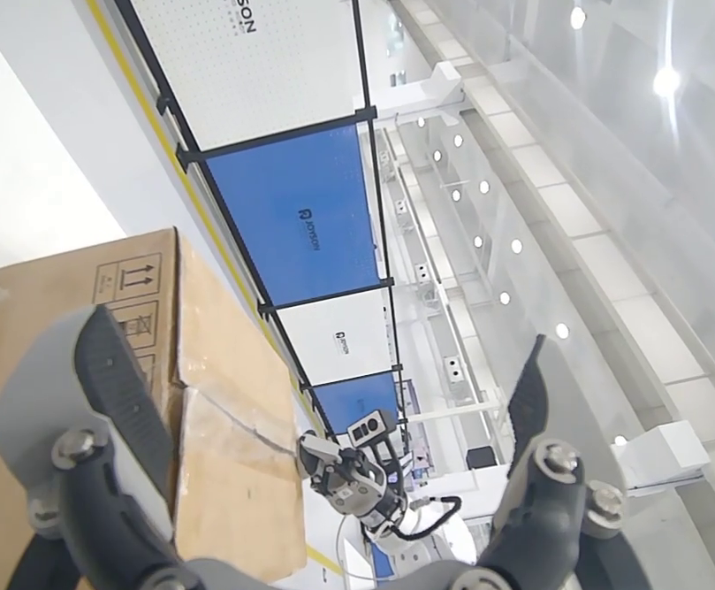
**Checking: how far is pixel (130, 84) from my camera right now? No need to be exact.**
Roughly 80 in

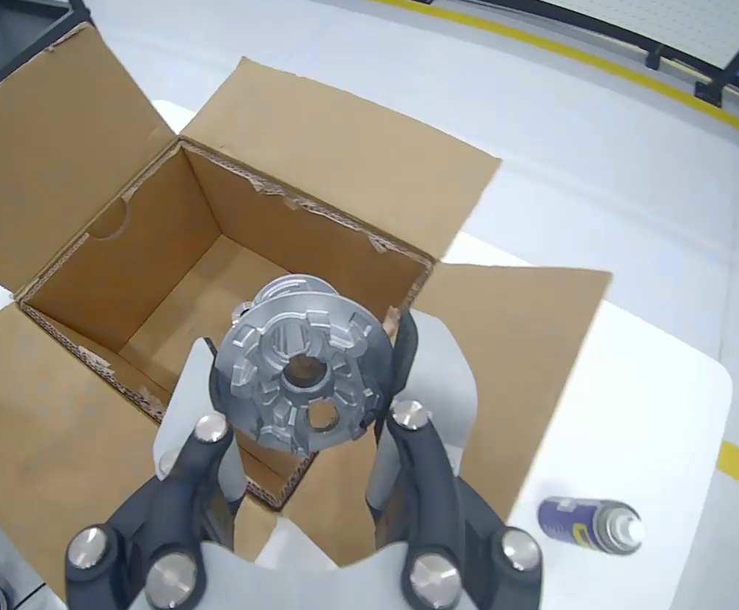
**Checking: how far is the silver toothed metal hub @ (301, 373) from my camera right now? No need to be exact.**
Roughly 4 in

